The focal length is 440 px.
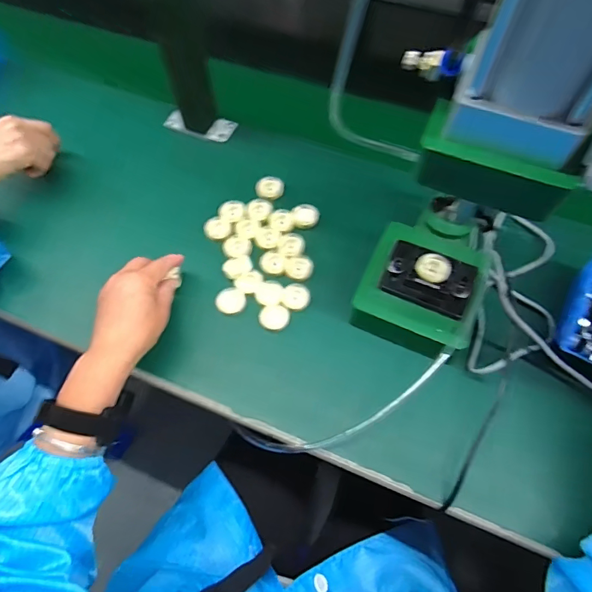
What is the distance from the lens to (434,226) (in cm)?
51.6

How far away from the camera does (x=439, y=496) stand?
0.42 m

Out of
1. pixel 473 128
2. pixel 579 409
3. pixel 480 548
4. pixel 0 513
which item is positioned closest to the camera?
pixel 473 128

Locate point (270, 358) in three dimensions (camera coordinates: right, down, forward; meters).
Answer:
(-0.031, 0.076, 0.530)

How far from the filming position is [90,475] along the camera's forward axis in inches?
15.37

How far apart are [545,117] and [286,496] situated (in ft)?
2.09

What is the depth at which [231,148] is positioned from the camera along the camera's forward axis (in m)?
0.67

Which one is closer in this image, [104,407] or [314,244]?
[104,407]

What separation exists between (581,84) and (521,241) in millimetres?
358

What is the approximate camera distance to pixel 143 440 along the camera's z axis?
3.695 ft

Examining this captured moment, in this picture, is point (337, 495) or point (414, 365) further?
point (337, 495)

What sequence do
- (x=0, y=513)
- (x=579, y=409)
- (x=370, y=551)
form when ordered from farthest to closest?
(x=370, y=551)
(x=579, y=409)
(x=0, y=513)

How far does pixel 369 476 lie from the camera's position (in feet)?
1.43

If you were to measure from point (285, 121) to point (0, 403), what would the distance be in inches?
24.20

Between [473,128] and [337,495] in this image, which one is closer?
[473,128]

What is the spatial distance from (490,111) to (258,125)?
0.47 metres

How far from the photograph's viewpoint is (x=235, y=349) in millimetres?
538

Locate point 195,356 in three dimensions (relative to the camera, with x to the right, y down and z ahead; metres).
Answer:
(-0.124, 0.074, 0.538)

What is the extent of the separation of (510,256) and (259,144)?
0.40 metres

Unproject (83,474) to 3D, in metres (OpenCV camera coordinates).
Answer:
(-0.187, 0.157, 0.384)

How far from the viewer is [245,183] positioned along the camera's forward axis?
2.260ft

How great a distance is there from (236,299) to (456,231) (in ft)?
0.88

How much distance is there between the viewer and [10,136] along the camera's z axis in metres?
0.54
